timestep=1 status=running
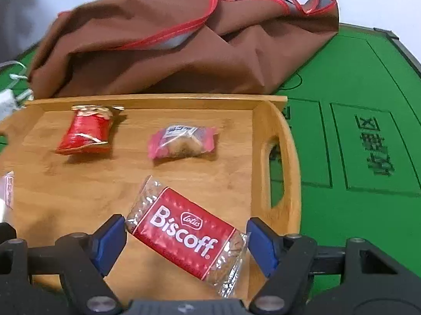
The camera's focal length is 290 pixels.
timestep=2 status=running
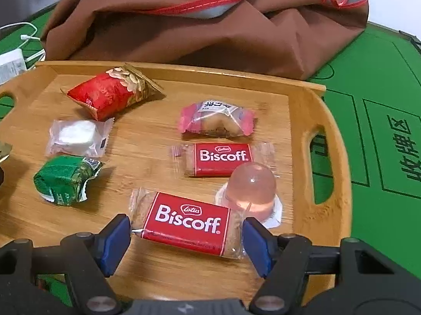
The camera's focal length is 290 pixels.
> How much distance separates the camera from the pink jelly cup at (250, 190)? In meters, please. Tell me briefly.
Somewhere near 0.184m.
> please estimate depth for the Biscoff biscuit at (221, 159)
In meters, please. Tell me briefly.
About 0.227m from the camera.
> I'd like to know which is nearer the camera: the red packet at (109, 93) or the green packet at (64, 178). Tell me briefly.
Going with the green packet.
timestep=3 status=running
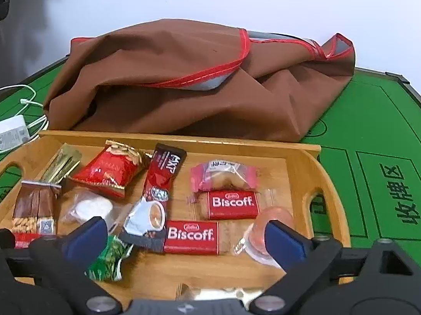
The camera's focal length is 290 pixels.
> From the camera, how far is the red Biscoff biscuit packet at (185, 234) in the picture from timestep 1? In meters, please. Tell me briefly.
It's 0.135m away.
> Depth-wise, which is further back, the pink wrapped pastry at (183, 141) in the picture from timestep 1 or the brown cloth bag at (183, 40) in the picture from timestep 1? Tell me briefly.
The brown cloth bag is the more distant one.
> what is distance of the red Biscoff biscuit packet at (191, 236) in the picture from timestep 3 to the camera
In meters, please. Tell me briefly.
Looks like 0.231m.
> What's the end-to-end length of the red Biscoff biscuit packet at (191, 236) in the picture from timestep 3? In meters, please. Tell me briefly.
0.043m or so.
